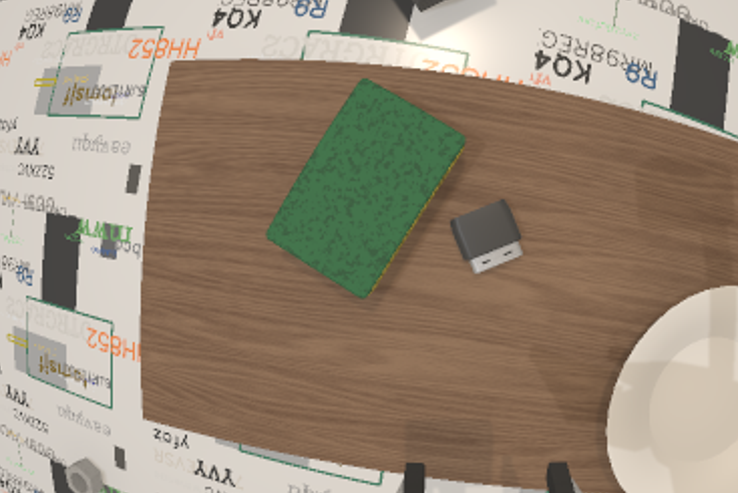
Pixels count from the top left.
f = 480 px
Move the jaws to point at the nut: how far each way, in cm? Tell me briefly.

Translate 25.9 cm left and 11.6 cm down.

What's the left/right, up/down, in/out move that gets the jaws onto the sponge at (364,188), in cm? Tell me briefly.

Roughly 5.0 cm left, 5.9 cm up and 11.5 cm forward.

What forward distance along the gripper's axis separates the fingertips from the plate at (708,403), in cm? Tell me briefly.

About 10.7 cm, forward only.

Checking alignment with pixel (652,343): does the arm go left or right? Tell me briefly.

Right.

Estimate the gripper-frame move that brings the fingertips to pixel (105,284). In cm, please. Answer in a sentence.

Move the gripper 22.4 cm left, 0.7 cm up and 12.8 cm forward.

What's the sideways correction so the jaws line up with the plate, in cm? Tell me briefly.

It comes to 14.5 cm right.

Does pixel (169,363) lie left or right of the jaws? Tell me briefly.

Easy: left.

